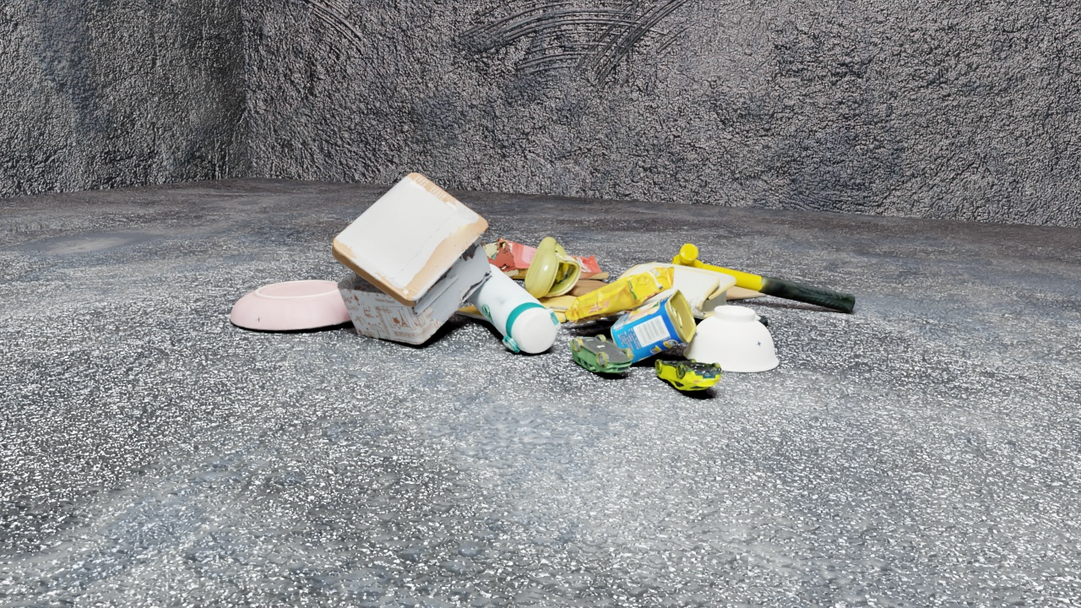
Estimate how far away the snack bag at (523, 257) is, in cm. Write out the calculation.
Opposite edges: (486, 254), (607, 276)
Actual size parallel to the image plane ≈ 23.3 cm
Size in the image = √((607 - 486)² + (276 - 254)²) = 123 px
Focal length ≈ 770 px
Distance from the camera = focal length · actual size / size in the image = 770 · 23.3 / 123 = 145.9 cm
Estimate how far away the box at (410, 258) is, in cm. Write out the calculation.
Opposite edges: (475, 212), (356, 331)
Actual size parallel to the image plane ≈ 21.9 cm
Size in the image = √((475 - 356)² + (331 - 212)²) = 168 px
Distance from the camera = focal length · actual size / size in the image = 770 · 21.9 / 168 = 100.4 cm
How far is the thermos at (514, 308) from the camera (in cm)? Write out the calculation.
Opposite edges: (476, 288), (550, 346)
Actual size parallel to the image plane ≈ 12.8 cm
Size in the image = √((550 - 476)² + (346 - 288)²) = 94 px
Distance from the camera = focal length · actual size / size in the image = 770 · 12.8 / 94 = 104.9 cm
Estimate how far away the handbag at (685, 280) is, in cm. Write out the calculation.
Opposite edges: (620, 276), (726, 297)
Actual size parallel to the image plane ≈ 16.2 cm
Size in the image = √((726 - 620)² + (297 - 276)²) = 108 px
Distance from the camera = focal length · actual size / size in the image = 770 · 16.2 / 108 = 115.5 cm
